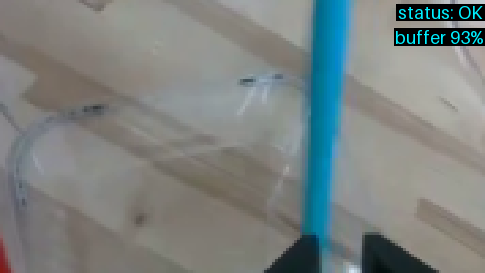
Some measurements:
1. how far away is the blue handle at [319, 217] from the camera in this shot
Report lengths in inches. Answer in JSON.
{"result_in": 7.9}
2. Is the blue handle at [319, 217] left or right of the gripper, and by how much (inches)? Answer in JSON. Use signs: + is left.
{"left_in": 0.2}
